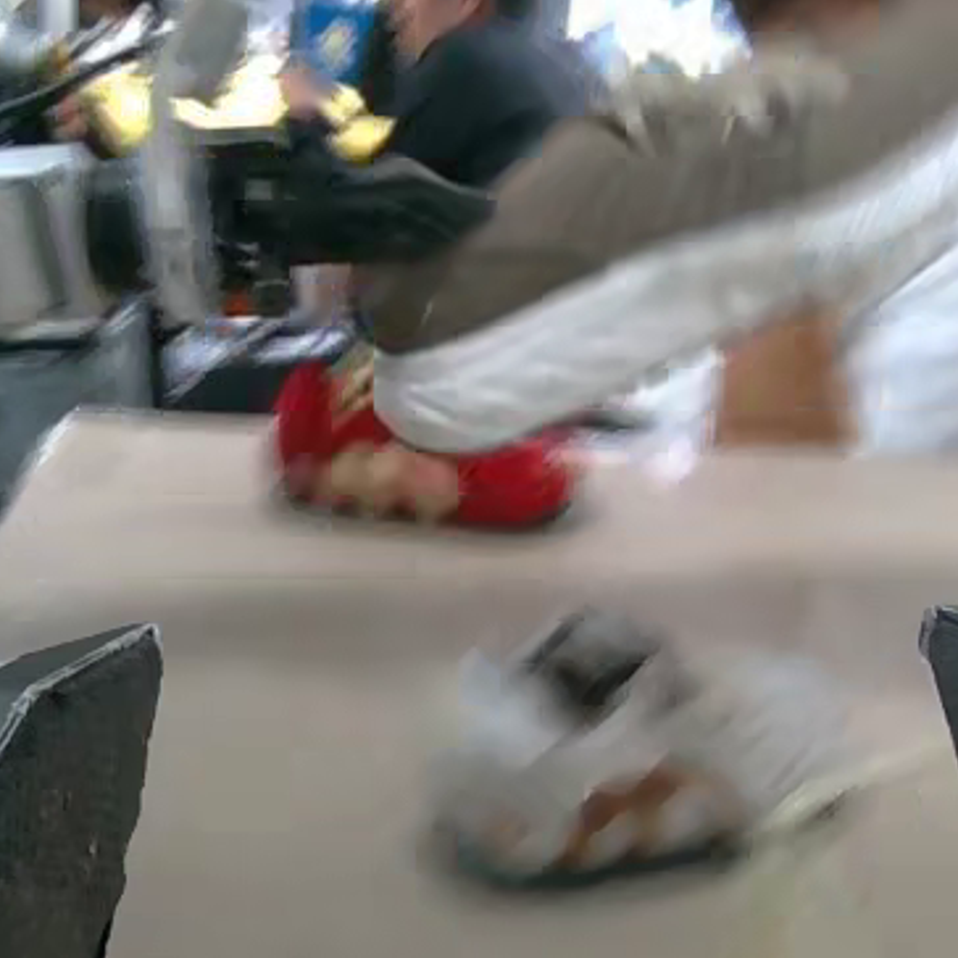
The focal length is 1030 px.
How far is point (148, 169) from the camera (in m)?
0.353
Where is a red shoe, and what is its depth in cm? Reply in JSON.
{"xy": [343, 464], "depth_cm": 50.2}
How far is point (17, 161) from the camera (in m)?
0.367
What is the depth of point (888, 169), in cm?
37.0
